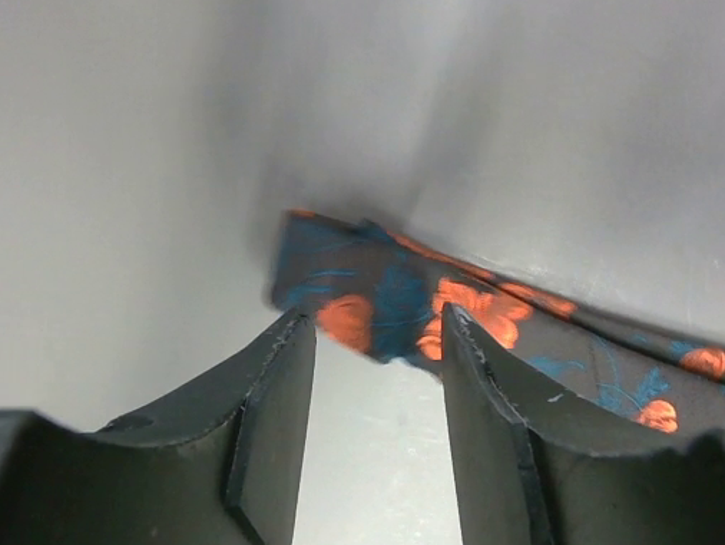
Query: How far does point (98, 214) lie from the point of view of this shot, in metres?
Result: ~0.213 m
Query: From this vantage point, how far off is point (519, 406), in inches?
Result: ~3.2 in
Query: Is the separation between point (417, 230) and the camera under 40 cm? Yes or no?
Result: yes
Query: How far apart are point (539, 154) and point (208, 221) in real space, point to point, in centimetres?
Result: ~13.2 cm
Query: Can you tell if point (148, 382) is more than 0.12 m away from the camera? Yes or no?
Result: yes
